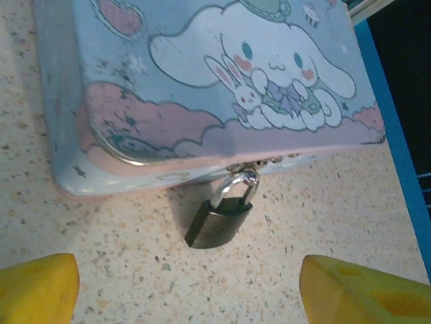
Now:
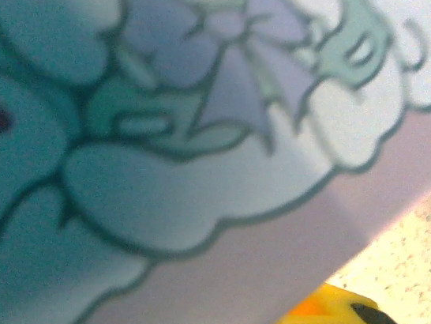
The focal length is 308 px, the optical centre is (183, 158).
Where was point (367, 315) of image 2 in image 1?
on the gripper
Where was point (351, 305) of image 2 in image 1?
on the gripper
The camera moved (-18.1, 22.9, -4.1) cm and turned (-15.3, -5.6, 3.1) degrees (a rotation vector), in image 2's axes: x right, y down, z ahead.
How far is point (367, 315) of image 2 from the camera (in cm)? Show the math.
Match in image 1: it moves with the camera, so can't triangulate
Depth by eye: about 5.8 cm
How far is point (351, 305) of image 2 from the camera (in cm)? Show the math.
Match in image 1: it moves with the camera, so can't triangulate
Depth by eye: about 6.2 cm
